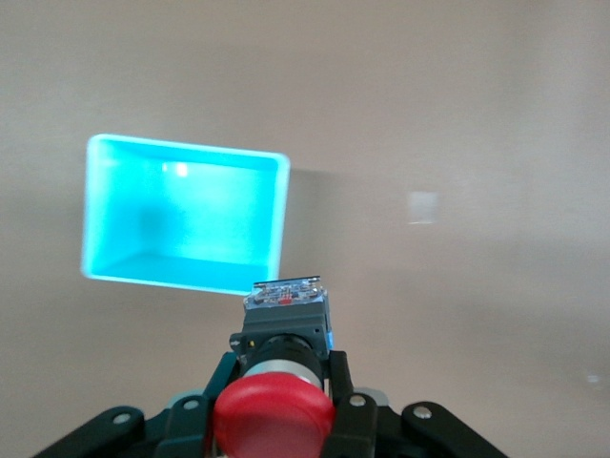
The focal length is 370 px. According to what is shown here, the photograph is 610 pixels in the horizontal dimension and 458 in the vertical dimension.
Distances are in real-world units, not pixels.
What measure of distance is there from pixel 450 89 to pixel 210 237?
25.9cm

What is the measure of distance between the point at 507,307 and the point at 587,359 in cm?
9.9

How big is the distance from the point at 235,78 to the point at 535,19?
0.27m

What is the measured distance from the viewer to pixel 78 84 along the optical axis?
32.9 cm

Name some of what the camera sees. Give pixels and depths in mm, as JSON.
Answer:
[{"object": "red button", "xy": [274, 413], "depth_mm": 109}]

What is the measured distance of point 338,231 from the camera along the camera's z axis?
34.6cm

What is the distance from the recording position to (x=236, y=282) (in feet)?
1.00

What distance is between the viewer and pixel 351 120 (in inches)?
13.19

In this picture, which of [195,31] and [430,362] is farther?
[430,362]

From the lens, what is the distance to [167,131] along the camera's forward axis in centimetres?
33.4

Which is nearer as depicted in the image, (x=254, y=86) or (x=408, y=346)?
(x=254, y=86)

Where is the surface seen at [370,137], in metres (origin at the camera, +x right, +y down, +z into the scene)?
(0.057, -0.087, 0.337)

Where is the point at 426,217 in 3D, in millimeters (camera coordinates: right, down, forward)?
(111, -15, 346)

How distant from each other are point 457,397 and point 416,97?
0.29m

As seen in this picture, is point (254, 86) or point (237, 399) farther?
point (254, 86)

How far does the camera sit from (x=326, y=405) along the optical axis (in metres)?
0.11

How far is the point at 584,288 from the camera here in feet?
1.17

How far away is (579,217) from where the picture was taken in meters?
0.35
